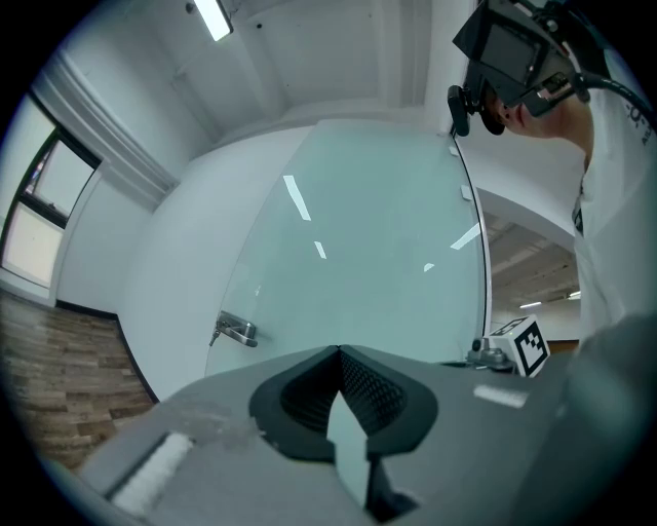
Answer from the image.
Q1. In three-dimensional space, how far apart are point (447, 189) and point (227, 301)?
A1. Roughly 99.3 centimetres.

Q2. Which is farther out, point (336, 301) or point (447, 189)?
A2. Point (447, 189).

Q3. How far away from the viewer does point (410, 260) sit?
A3. Roughly 46.3 centimetres.

Q4. Next, the distance between point (246, 322) and point (410, 260).
A4. Roughly 57.6 centimetres.

Q5. Checking: how far is point (227, 301) from my camera right now?
A5. Roughly 51.3 centimetres.

Q6. What depth would a depth sensor at the camera report for point (425, 325)?
A6. Roughly 39.6 centimetres.

Q7. How far off is point (246, 322) from whoever took this picture?
A7. Roughly 47.1 centimetres.

